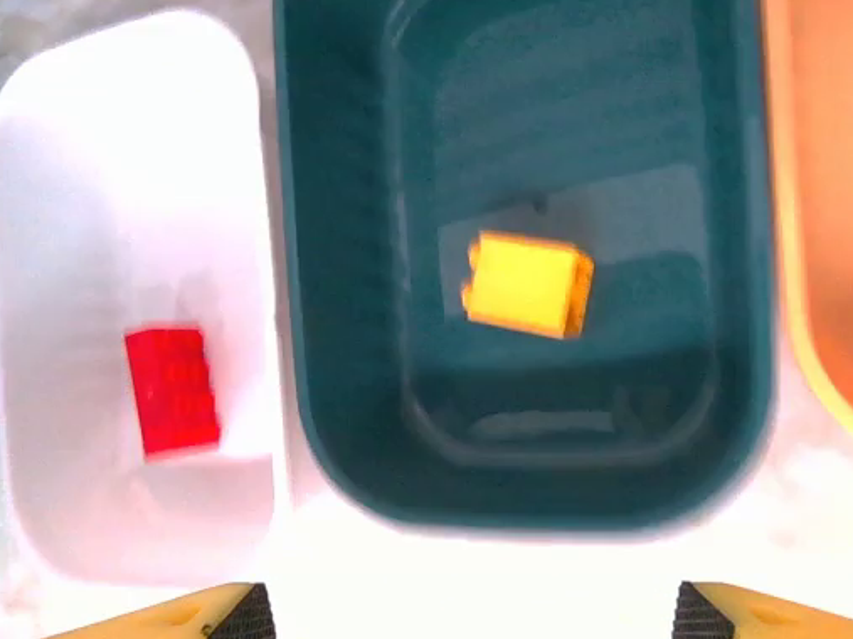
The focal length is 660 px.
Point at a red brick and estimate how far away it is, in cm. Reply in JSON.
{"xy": [172, 392], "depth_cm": 32.0}
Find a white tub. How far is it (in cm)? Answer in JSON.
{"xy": [51, 157], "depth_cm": 32.8}
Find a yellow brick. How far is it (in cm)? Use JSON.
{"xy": [525, 285], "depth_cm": 24.7}
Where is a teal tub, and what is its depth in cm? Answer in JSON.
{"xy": [295, 291], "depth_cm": 24.6}
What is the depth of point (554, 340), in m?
0.276
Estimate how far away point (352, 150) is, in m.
0.278
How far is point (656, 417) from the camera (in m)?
0.261
